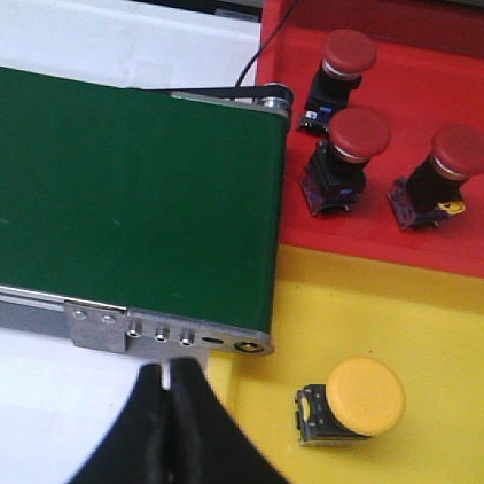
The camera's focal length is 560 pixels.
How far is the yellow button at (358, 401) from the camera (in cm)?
28.8
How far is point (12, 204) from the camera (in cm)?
32.2
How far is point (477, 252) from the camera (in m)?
0.41
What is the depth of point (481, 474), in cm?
33.6
